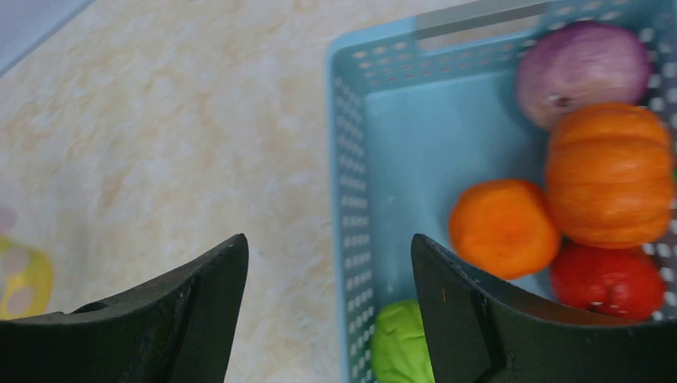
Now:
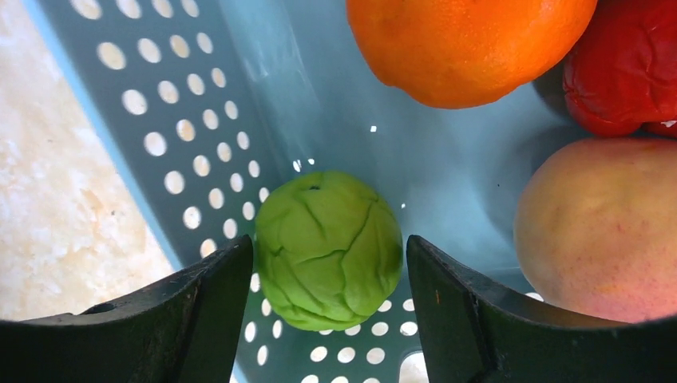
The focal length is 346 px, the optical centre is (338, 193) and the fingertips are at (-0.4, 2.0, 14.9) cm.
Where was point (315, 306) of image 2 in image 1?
[408, 370]
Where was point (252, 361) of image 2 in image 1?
out of view
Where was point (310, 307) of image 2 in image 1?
[405, 371]
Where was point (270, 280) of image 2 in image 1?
[381, 350]
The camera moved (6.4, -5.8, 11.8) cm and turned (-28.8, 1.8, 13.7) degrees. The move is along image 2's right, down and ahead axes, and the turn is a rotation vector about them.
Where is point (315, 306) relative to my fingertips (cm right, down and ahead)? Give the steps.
Same point in image 1: (408, 370)
Lens distortion: small
Without the rotation = (408, 370) rotated by (28.8, -1.8, -13.7) degrees = (406, 166)
Disparity in y = 166 - 306 = -140 px
Pixels from centre = 166 - 193 = -27 px
Depth = (focal length · move down - pixels from centre · move ahead) / disparity = (346 · (-5.8) - (-27) · 11.8) / (-140) = (-2006.8 - (-318.6)) / (-140) = -1688.2 / (-140) = 12.1 cm
Right of the camera = (x - centre x) · depth / focal length = (315 - 338) · 12.1 / 346 = -0.8 cm
Down from the camera = (y - centre y) · depth / focal length = (306 - 193) · 12.1 / 346 = 4.0 cm
Offset = (right, down, depth) - fingertips = (-0.8, 4.0, 12.1) - (-0.4, 2.0, 14.9) = (-0.4, 2.0, -2.8) cm
Would the fingertips close on that exact spot? maybe
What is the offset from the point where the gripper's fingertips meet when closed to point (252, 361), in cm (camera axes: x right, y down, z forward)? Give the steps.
Same point in image 1: out of view, so can't triangulate
Depth ≈ 14.7 cm
Right of the camera = (x - centre x) · depth / focal length = (252 - 338) · 14.7 / 346 = -3.7 cm
Down from the camera = (y - centre y) · depth / focal length = (361 - 193) · 14.7 / 346 = 7.1 cm
Offset = (right, down, depth) - fingertips = (-3.7, 7.1, 14.7) - (-0.4, 2.0, 14.9) = (-3.3, 5.1, -0.2) cm
Would the fingertips close on that exact spot? no
